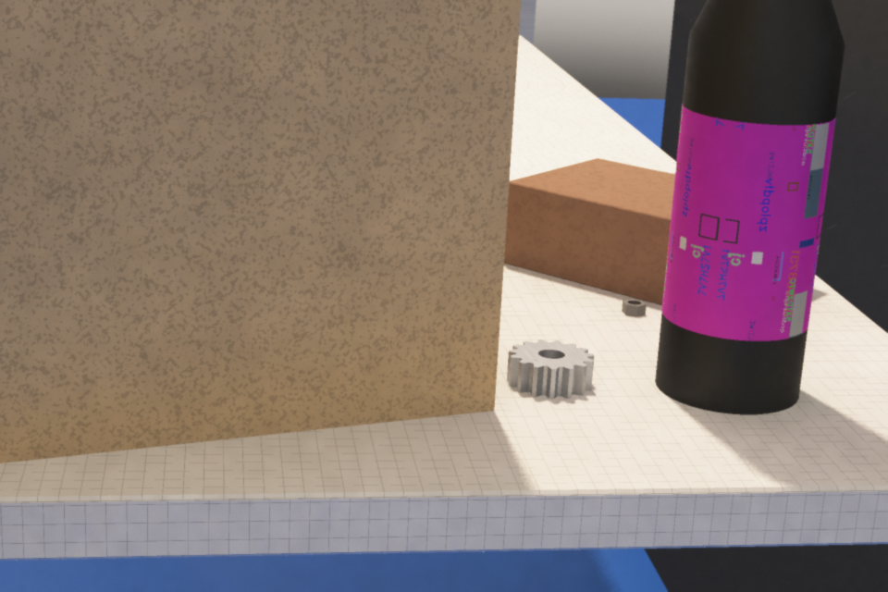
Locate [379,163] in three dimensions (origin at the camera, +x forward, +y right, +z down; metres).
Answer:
(0.707, -0.030, -0.061)

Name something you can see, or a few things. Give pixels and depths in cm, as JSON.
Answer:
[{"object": "gear", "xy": [550, 369], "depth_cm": 78.6}]

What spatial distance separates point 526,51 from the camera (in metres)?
1.91

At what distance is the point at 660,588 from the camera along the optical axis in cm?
209.0

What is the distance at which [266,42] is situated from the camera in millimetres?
669

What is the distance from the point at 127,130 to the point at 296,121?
75 millimetres

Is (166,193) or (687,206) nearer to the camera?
(166,193)

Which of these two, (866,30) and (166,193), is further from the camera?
(866,30)

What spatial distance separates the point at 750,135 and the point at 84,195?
31.5 centimetres

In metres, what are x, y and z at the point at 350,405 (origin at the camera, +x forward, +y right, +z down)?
(0.739, -0.045, 0.053)

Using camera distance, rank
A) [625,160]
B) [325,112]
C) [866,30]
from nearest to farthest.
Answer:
[325,112] < [625,160] < [866,30]

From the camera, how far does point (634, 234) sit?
37.44 inches

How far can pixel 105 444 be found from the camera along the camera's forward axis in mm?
698

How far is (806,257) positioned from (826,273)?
0.81 metres

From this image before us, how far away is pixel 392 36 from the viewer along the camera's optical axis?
2.265 ft

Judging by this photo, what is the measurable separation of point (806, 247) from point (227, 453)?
30.3cm

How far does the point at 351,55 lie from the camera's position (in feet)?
2.25

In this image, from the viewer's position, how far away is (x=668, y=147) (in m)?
2.09
